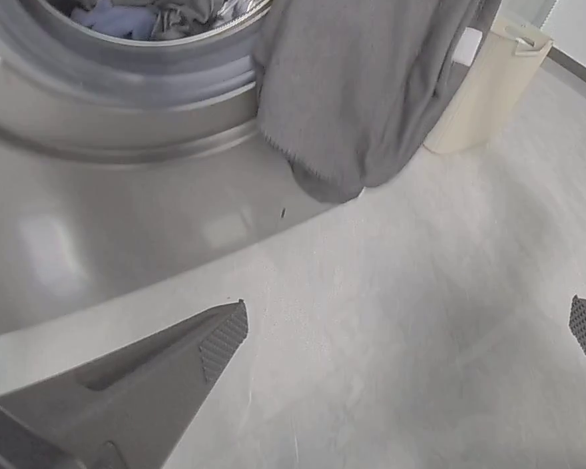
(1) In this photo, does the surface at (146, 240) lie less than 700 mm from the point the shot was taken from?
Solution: yes
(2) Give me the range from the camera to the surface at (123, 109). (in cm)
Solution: 28
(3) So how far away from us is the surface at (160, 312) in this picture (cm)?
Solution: 50
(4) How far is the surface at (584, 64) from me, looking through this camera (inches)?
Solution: 63
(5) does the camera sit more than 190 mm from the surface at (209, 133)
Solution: yes
